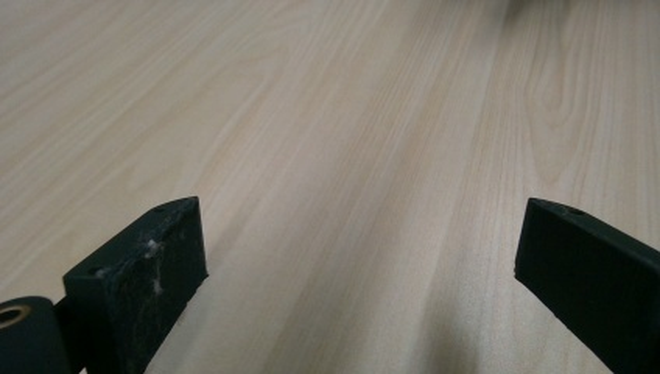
Question: Which one is deeper in the image, point (103, 114) or point (343, 56)? Answer in a sentence.
Answer: In this photo, of point (343, 56) and point (103, 114), the more distant one is point (343, 56).

Question: Tell me which of point (408, 271) and point (209, 155) is more distant from the lens. Answer in a sentence.
Answer: Ranking point (408, 271) and point (209, 155) by depth, the farther comes out as point (209, 155).

Question: I want to know how far point (19, 117) is from the camera. Answer in a sentence.
Answer: Relative to the camera, point (19, 117) sits at a depth of 197 mm.

Question: Depth estimate for point (396, 38), please. Answer in a sentence.
Answer: From the lens, point (396, 38) is about 241 mm away.

Question: Does point (140, 150) lie beyond 420 mm of the camera?
Answer: no

Question: Can you measure point (408, 271) to point (209, 155)? Answer in a sentence.
Answer: The direct distance between point (408, 271) and point (209, 155) works out to 118 mm.

